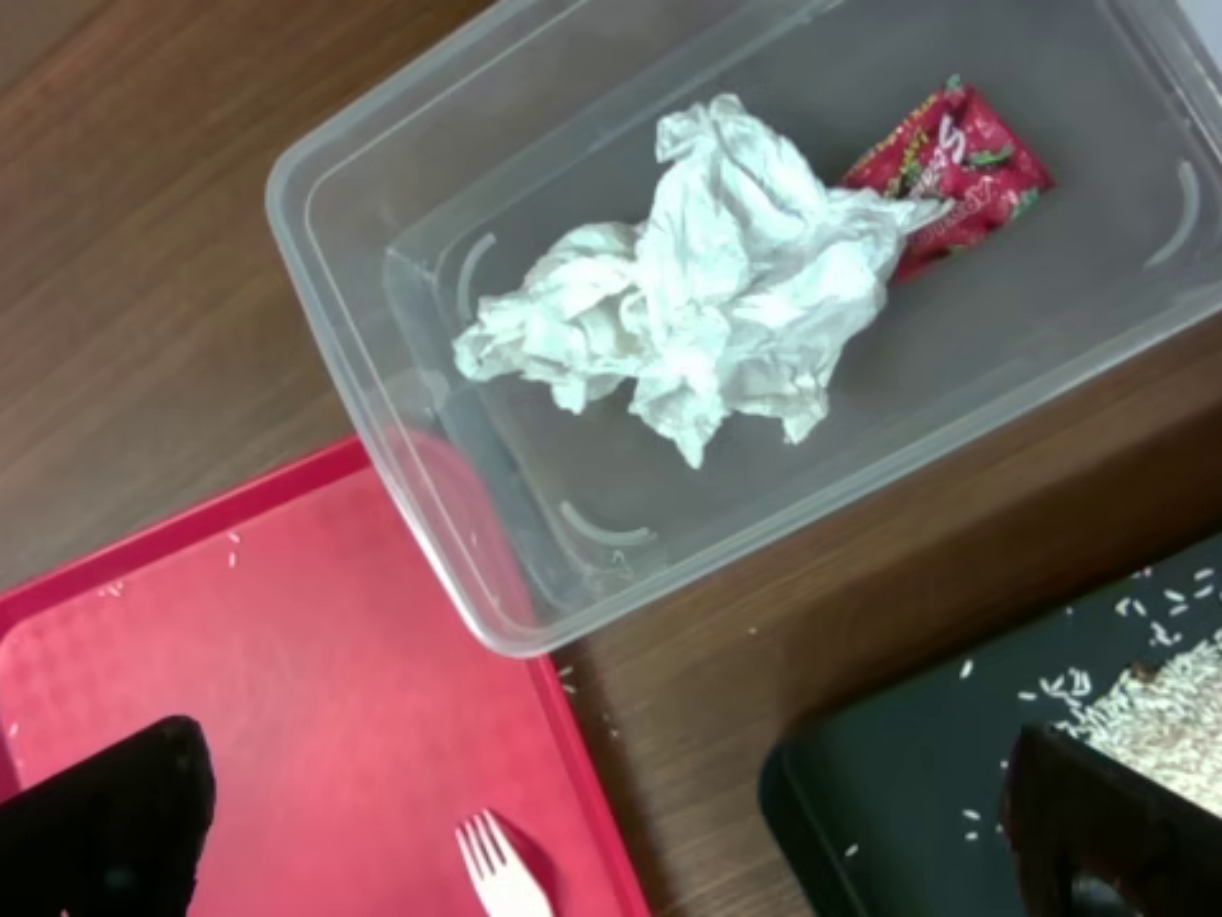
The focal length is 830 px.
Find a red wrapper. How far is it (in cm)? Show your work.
Pixel: (950, 156)
Endpoints: (893, 133), (984, 239)
Size in pixels = sqrt((984 - 893)^2 + (239 - 133)^2) = 140 px
Actual size ≈ 5.3 cm
Distance from the camera = focal length * actual size / size in pixels = 830 * 5.3 / 140 = 31.4 cm
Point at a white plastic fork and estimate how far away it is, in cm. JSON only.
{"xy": [502, 877], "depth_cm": 35.3}
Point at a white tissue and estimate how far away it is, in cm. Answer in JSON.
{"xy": [711, 301], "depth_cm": 30.5}
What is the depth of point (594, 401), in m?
0.348
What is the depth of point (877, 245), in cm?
30.0
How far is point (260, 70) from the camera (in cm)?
38.9
